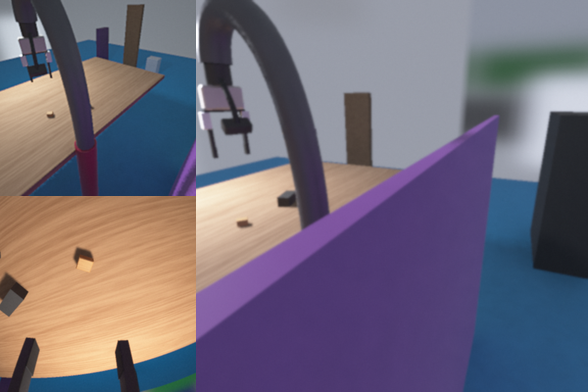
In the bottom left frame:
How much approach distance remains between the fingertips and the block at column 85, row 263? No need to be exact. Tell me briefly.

Approx. 19 centimetres.

